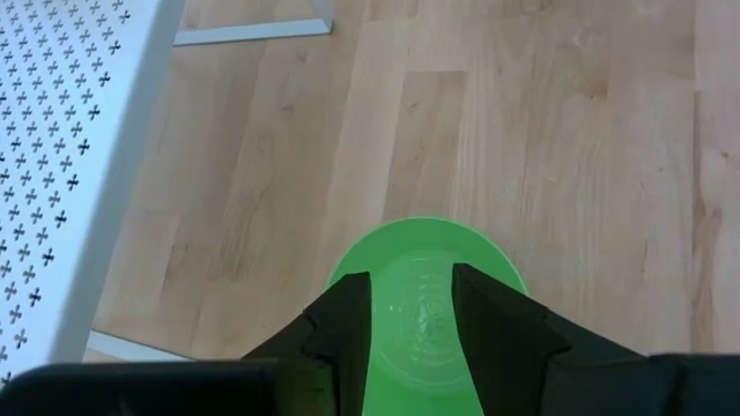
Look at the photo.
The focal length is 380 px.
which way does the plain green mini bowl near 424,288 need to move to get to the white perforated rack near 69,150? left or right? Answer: Left
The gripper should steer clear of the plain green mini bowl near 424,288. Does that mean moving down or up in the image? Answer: Up
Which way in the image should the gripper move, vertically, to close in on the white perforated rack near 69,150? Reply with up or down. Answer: Up
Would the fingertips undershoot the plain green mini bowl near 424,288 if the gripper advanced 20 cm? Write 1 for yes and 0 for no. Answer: 0
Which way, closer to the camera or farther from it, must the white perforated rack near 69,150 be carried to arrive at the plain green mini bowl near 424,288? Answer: Farther
